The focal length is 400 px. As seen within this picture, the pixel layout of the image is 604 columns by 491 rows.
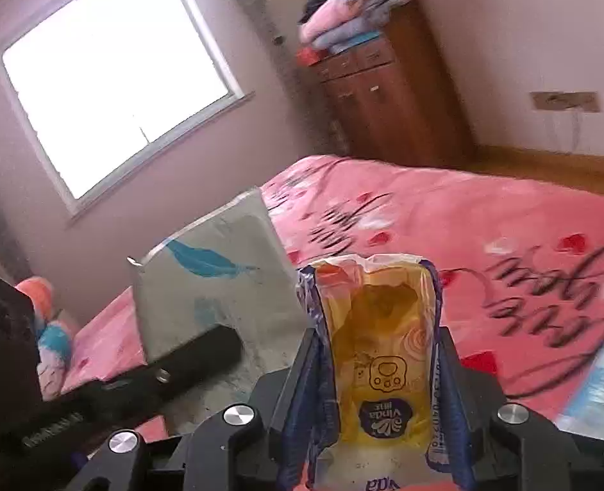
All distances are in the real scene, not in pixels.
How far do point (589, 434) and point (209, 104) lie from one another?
281.0cm

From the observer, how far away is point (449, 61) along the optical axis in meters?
1.77

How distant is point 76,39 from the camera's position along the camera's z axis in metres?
2.17

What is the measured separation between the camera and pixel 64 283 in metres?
2.42

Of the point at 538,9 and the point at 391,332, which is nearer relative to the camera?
the point at 391,332

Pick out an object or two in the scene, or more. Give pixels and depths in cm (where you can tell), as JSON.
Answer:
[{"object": "wooden cabinet", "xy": [392, 99], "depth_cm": 192.7}, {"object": "window", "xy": [117, 67]}, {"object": "pink bedspread", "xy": [444, 227], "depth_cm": 74.6}, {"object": "yellow tissue pack", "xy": [379, 368], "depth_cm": 10.2}]

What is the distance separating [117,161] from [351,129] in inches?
64.24

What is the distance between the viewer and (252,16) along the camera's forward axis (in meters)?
2.40

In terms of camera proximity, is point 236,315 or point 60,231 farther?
point 60,231

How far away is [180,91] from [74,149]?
855 millimetres

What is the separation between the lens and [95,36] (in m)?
2.21

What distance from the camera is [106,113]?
2.39 metres

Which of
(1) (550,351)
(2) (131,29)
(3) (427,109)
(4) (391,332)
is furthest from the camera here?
(2) (131,29)

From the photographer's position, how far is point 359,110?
7.517 feet

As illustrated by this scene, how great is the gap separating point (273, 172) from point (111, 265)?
4.386ft

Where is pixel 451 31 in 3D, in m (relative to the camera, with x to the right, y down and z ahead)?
(0.682, -1.060, 1.622)

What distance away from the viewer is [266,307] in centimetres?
18.1

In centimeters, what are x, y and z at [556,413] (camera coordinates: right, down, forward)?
(27.4, 19.4, 34.5)
